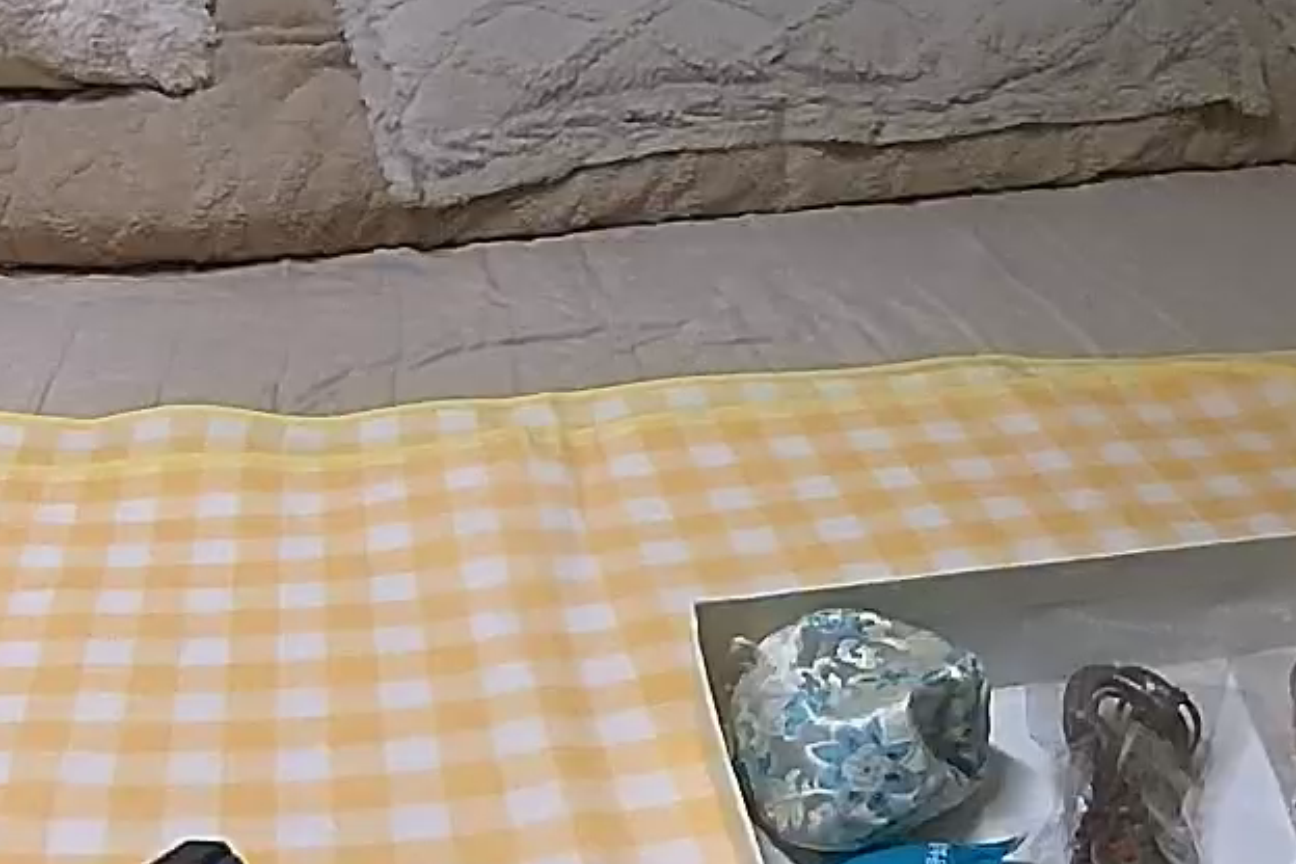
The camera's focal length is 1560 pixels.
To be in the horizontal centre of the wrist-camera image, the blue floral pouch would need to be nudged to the left.
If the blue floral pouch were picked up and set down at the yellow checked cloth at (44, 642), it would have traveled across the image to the left.
